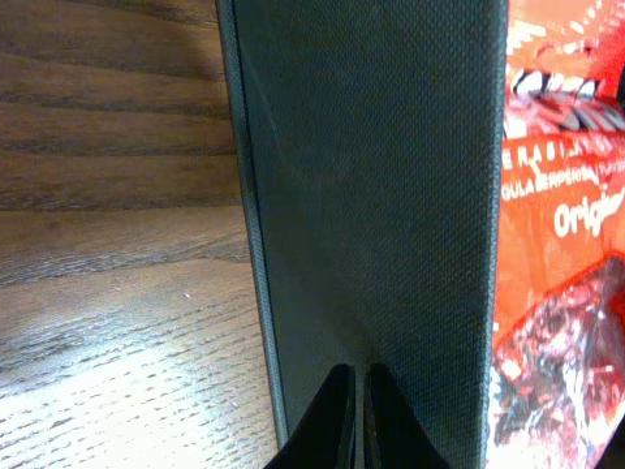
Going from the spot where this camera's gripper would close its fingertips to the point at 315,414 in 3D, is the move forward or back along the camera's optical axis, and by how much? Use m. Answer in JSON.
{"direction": "back", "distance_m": 0.026}

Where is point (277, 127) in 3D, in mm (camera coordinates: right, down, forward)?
(-9, -28, 110)

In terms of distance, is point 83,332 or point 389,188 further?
point 83,332

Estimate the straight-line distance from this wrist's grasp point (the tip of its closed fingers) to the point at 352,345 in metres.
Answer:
0.01

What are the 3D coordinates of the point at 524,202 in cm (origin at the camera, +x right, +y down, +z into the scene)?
(4.9, -0.7, 9.3)

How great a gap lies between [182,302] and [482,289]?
86 millimetres

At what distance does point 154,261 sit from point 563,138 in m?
0.11

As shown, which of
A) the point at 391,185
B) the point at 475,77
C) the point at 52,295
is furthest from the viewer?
the point at 52,295

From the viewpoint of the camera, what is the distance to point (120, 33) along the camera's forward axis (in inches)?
4.03

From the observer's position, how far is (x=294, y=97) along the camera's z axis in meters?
0.10

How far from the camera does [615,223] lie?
116 millimetres

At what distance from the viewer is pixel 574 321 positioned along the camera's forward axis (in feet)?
0.36

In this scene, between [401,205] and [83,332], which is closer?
[401,205]

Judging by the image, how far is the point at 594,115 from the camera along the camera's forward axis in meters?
0.12

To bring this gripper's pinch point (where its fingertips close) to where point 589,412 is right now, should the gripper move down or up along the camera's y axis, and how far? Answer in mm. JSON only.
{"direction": "down", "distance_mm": 20}

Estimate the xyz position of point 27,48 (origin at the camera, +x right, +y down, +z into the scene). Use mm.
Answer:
(-59, -39, 94)

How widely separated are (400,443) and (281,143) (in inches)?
3.01

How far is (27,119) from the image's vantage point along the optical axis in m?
0.10

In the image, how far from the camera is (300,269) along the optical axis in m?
0.12

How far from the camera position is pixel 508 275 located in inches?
3.65

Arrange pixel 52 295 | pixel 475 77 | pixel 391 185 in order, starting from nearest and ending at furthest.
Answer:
pixel 475 77
pixel 391 185
pixel 52 295

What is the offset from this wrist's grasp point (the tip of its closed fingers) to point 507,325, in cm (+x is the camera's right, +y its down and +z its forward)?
(3.7, -1.3, 0.0)

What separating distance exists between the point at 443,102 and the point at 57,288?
0.10 meters

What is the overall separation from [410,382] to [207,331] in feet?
0.22

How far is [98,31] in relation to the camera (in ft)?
0.33

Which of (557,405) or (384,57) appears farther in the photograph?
(557,405)
